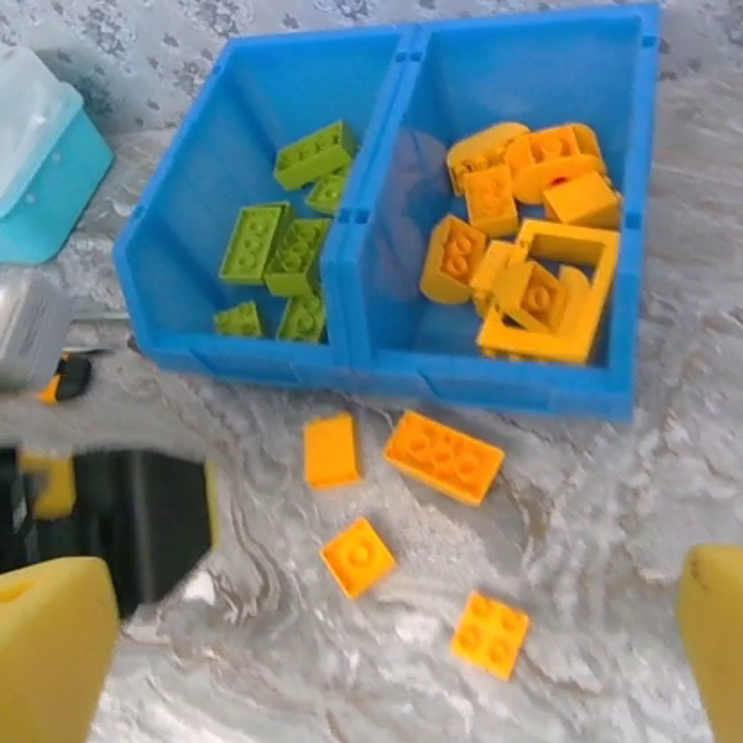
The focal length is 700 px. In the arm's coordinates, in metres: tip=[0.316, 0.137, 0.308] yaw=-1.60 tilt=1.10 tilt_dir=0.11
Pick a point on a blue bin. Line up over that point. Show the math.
Blue bin: at (564, 389)
Where the gripper would land: below the picture
Error right in the picture ≈ 0.030 m
Error up in the picture ≈ 0.157 m
Picture right, in the arm's axes = (cos(yaw), sin(yaw)) = (cos(-1.60), sin(-1.60)) = (-0.029, -1.000)
Picture up, in the arm's axes = (-sin(yaw), cos(yaw)) = (1.000, -0.029)
Move = error right · picture right + error up · picture up = 0.030 · (-0.029, -1.000) + 0.157 · (1.000, -0.029) = (0.156, -0.035) m
Target = tip + move = (0.316, 0.137) + (0.156, -0.035) = (0.472, 0.102) m
Length of the move = √(0.156² + (-0.035)²) = 0.160 m
Already lined up (within 0.02 m)? 0.160 ≥ 0.02, so no
